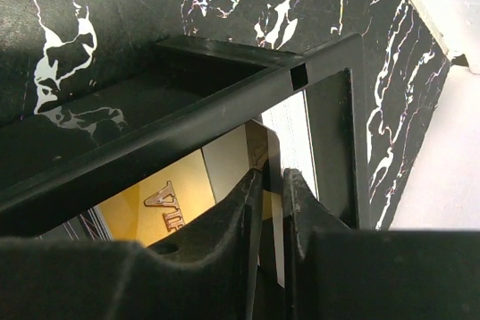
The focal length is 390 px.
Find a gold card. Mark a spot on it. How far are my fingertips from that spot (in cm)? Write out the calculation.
Where the fingertips would meet: pixel (270, 176), depth ≈ 14.9 cm
Gold card: pixel (147, 211), depth ≈ 16.1 cm
Ahead = object depth - fingertip depth = 16.1 - 14.9 = 1.2 cm
Right of the fingertips ≈ -5.2 cm
Down from the fingertips ≈ 1.6 cm
Distance = √(ahead² + right² + down²) = √(1.2² + (-5.2)² + 1.6²) = 5.6 cm
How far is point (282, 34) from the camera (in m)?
0.216
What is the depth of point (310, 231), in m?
0.084
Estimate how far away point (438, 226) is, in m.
0.406
